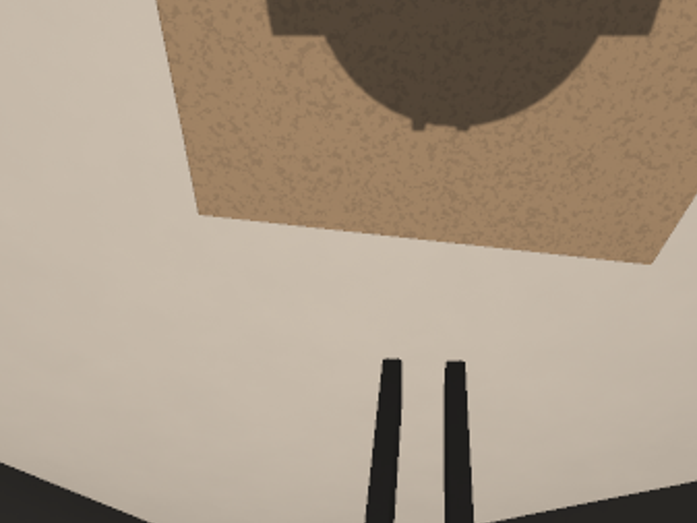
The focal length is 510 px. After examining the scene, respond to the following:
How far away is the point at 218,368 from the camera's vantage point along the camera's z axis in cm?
41.2

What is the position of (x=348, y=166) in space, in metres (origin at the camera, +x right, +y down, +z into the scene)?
(0.001, -0.036, 0.200)

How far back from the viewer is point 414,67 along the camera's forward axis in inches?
6.77

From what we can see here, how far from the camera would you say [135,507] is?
2.010 ft

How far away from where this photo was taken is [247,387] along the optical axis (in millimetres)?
426

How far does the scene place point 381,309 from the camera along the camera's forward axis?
34.9 centimetres

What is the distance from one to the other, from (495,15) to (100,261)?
0.919ft

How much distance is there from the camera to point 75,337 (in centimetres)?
39.9

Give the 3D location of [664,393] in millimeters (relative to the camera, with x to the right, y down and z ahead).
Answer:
(261, 109, 387)

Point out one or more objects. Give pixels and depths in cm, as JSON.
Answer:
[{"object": "box", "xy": [458, 67], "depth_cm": 17.0}]

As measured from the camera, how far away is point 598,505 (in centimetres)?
60.5

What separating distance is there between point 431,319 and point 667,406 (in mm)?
233

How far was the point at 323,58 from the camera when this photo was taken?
0.571 feet
